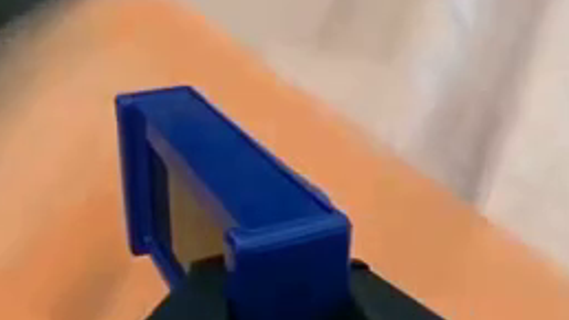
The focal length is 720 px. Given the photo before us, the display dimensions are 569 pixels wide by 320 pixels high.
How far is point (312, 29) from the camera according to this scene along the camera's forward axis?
277 millimetres

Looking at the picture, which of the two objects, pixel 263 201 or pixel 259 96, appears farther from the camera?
pixel 259 96

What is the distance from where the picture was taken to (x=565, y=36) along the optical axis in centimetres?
26.1

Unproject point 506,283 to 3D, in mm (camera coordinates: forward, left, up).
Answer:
(211, -63, -35)

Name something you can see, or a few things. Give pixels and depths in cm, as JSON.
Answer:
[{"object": "dark blue block", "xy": [232, 241], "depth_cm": 8.4}]

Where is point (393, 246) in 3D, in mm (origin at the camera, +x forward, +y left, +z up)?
(222, -33, -26)

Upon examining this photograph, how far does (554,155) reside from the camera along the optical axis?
234 mm

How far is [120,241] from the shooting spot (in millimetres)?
232

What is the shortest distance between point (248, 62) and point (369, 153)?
2.40 inches

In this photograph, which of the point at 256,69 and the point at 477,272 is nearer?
the point at 477,272

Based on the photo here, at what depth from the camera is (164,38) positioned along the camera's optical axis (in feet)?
0.848

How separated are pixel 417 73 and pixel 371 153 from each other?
0.037 meters

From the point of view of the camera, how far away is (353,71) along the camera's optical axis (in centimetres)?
26.3

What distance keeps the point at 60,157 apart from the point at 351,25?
0.119m

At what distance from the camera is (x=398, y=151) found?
0.242 m

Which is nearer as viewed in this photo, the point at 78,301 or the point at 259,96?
the point at 78,301

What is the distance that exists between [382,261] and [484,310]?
0.103 ft

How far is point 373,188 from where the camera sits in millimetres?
234
